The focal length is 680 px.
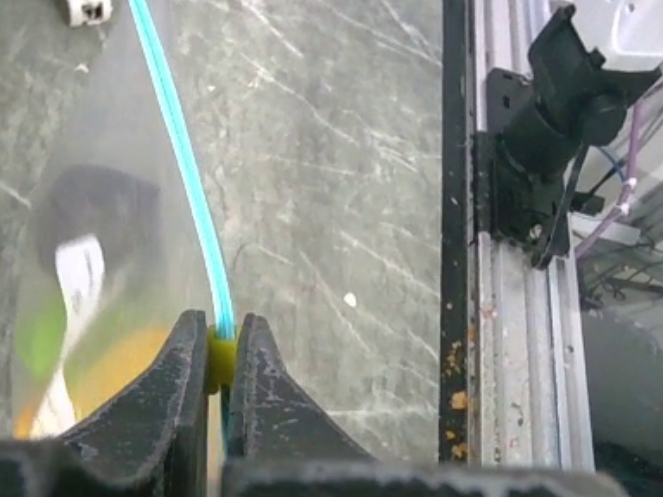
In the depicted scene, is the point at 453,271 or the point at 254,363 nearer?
the point at 254,363

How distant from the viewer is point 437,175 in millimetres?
602

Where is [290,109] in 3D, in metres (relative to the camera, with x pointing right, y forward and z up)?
(-0.036, 0.586, 0.120)

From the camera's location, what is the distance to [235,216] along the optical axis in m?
0.515

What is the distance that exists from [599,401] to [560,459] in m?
0.568

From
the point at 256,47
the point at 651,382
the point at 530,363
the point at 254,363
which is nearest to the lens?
the point at 254,363

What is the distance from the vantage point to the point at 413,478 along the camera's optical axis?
0.111ft

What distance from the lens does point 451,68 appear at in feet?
2.233

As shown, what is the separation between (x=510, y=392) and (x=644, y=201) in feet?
2.419

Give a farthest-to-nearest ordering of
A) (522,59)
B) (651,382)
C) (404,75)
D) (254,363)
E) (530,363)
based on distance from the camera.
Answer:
(651,382)
(522,59)
(404,75)
(530,363)
(254,363)

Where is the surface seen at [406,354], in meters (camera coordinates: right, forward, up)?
(0.054, 0.505, -0.078)

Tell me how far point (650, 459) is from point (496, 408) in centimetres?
61.6

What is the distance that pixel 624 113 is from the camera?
52.1cm

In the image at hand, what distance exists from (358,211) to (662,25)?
244 mm

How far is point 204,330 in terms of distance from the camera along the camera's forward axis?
130 millimetres

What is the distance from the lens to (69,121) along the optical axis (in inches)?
20.02

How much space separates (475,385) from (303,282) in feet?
0.491

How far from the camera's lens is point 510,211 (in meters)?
0.593

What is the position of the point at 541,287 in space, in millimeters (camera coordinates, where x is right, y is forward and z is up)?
(171, 576, -32)

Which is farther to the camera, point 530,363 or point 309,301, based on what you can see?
point 530,363

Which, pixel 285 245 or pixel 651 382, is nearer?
pixel 285 245

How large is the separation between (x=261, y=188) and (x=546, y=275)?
0.249 meters

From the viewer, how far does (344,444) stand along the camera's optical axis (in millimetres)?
82
